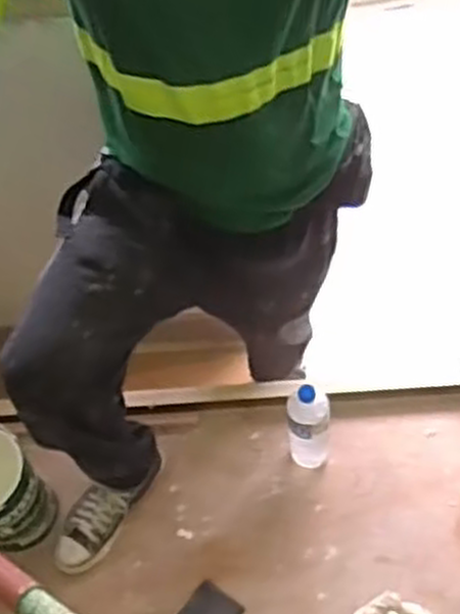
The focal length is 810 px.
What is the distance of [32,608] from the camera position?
0.54 m

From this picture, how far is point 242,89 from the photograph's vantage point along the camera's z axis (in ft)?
3.74

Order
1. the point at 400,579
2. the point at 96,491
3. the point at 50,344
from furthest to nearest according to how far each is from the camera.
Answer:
the point at 96,491, the point at 400,579, the point at 50,344

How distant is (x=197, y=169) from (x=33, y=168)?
0.66 meters

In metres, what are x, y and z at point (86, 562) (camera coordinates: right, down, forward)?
(-0.277, 0.489, 1.530)

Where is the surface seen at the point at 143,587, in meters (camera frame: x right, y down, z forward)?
(-0.169, 0.540, 1.521)

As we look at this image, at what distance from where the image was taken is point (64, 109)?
1.67 meters

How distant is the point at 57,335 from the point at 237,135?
1.232ft

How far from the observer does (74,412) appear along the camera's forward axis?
1.22 meters

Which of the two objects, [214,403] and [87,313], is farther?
[214,403]

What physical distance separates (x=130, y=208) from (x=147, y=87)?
0.18 meters

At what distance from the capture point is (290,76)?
116.8cm

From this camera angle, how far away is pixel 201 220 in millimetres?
1257

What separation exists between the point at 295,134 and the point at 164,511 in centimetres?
79.0

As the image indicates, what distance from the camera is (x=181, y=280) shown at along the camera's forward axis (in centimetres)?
132.3

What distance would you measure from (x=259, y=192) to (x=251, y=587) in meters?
0.74

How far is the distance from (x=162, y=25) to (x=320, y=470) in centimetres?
88.1

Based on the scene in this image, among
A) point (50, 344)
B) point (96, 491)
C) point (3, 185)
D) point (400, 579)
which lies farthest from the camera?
point (3, 185)

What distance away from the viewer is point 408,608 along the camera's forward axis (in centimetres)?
136.3

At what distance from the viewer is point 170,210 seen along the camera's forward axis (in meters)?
1.25

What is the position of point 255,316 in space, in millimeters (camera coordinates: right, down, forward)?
(46, 18, 1487)
